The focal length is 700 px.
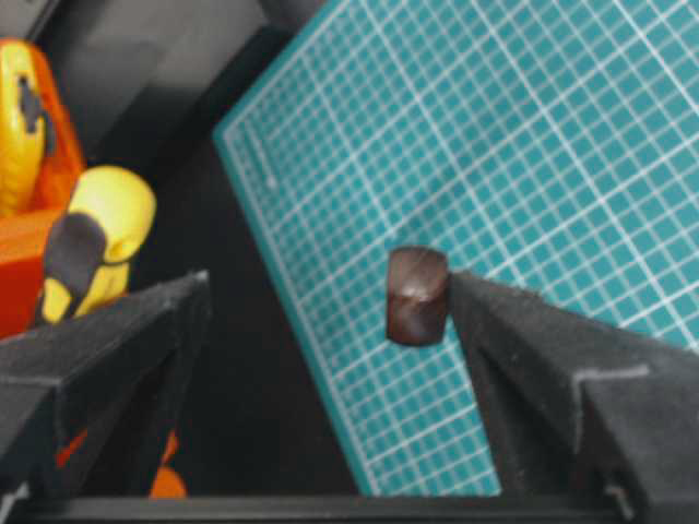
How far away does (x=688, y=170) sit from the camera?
276 mm

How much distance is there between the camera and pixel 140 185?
0.739 ft

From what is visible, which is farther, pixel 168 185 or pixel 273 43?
pixel 168 185

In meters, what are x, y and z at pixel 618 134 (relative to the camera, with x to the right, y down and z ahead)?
(0.120, -0.052, 0.293)

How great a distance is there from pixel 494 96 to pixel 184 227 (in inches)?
9.63

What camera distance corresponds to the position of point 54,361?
0.292 feet

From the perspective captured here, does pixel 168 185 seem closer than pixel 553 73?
No

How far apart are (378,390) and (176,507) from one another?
12.01 inches

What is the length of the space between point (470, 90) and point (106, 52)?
0.335 meters

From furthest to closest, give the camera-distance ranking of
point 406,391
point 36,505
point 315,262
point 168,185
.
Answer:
1. point 168,185
2. point 315,262
3. point 406,391
4. point 36,505

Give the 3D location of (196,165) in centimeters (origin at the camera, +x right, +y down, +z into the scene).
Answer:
(-9.7, -6.4, 47.8)

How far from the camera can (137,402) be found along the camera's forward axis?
0.129 metres

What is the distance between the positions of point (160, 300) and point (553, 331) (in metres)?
0.067

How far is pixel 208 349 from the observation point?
1.527 ft

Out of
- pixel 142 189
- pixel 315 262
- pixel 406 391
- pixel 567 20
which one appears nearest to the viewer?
pixel 142 189

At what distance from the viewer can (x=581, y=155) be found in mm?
304

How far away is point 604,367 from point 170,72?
42.8cm

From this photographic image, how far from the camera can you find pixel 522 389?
10.5 centimetres

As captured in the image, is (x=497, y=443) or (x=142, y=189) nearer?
(x=497, y=443)

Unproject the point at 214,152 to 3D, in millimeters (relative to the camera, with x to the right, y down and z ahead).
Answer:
(-81, -71, 466)

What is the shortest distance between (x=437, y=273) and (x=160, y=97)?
1.254 feet

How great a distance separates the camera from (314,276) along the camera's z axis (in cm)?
40.3

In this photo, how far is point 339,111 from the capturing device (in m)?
0.393
